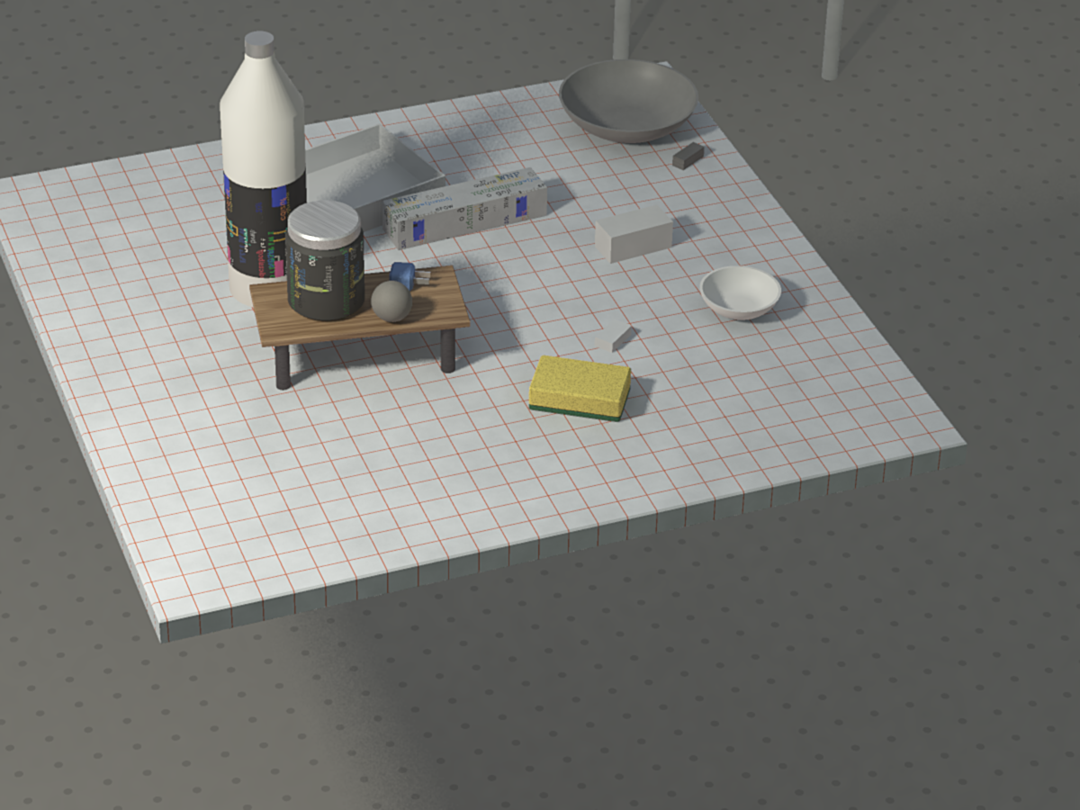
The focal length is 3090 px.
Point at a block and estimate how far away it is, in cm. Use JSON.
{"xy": [688, 156], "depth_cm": 359.2}
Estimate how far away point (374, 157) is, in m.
3.60
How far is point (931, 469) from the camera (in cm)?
318.9
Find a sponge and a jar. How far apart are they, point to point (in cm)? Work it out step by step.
Sponge: pixel (580, 388), depth: about 320.1 cm
Jar: pixel (325, 261), depth: about 316.9 cm
Difference in the image plane: about 29.2 cm
Depth difference = 320.1 - 316.9 = 3.2 cm
Total distance = sqrt(difference in the image plane^2 + depth difference^2) = sqrt(29.2^2 + 3.2^2) = 29.4 cm
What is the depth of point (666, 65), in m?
3.78
